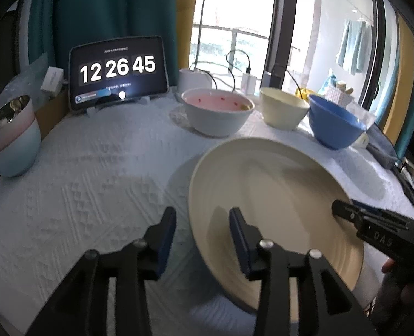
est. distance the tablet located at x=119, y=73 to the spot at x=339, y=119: 47.7 cm
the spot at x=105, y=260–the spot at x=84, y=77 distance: 40.2 cm
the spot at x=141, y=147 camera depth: 22.7 cm
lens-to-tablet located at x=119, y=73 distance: 30.9 cm
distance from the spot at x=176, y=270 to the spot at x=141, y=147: 17.3 cm
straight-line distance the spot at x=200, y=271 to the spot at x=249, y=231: 6.3 cm
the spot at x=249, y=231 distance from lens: 8.8 cm
